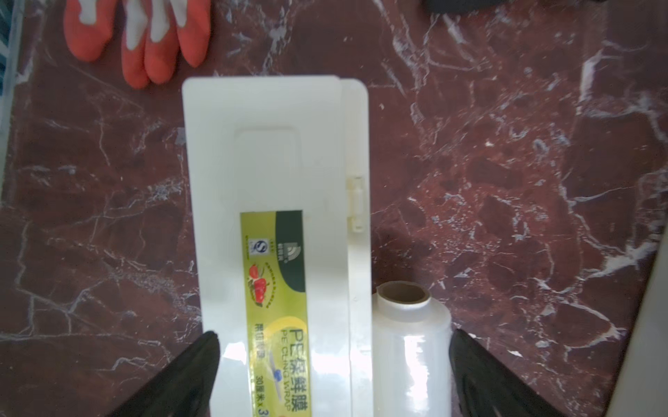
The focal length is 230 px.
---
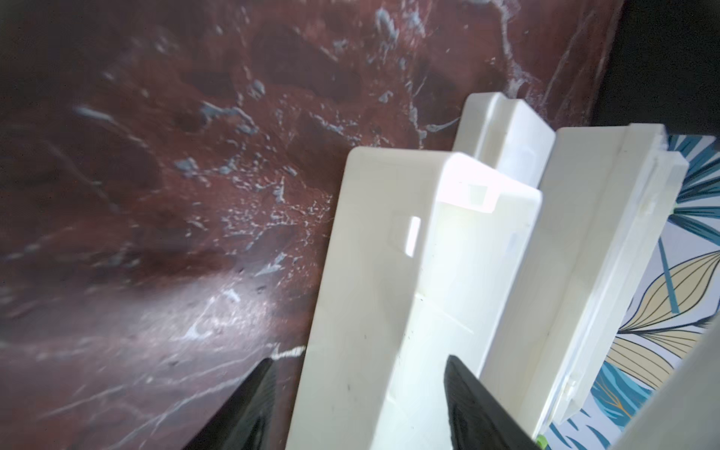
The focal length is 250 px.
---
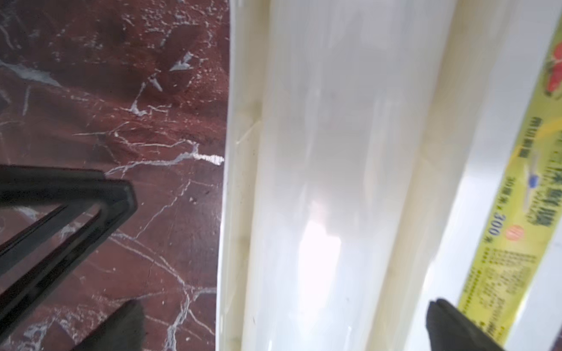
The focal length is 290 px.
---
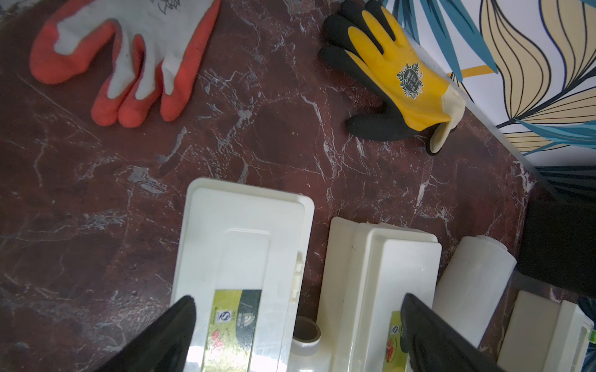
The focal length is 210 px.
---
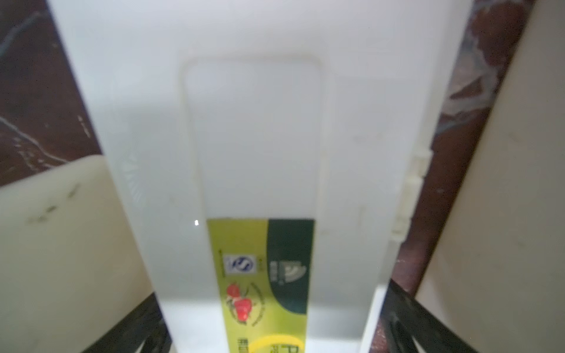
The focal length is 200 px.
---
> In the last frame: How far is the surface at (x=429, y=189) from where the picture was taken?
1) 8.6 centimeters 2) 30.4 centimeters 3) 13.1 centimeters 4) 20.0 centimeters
1)
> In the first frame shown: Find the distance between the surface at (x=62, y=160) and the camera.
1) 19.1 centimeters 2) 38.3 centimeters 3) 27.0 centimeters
1)
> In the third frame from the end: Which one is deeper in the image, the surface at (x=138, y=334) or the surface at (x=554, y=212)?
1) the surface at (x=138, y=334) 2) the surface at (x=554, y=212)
2)
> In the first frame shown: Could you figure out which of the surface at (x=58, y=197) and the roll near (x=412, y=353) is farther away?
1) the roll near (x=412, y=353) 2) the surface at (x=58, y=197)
2)
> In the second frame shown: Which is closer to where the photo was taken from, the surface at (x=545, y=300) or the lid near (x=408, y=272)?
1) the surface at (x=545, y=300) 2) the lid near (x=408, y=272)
2)
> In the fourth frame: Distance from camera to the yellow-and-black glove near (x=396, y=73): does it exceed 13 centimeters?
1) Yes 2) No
1)
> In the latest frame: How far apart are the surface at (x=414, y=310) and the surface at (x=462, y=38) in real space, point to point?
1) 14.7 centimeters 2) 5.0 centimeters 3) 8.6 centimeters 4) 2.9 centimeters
3)
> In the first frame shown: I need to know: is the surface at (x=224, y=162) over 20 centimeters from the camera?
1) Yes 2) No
2)
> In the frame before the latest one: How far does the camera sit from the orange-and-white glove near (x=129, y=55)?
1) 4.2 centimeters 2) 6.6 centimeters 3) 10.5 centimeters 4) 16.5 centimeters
4)
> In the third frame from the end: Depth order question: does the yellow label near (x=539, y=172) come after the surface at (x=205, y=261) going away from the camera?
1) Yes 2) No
2)
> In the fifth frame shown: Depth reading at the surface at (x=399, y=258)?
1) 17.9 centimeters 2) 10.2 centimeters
2)
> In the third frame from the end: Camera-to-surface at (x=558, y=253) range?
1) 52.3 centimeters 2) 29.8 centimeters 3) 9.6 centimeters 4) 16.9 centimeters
4)
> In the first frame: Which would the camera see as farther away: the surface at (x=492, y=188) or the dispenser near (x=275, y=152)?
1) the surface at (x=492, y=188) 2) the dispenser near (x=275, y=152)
1)
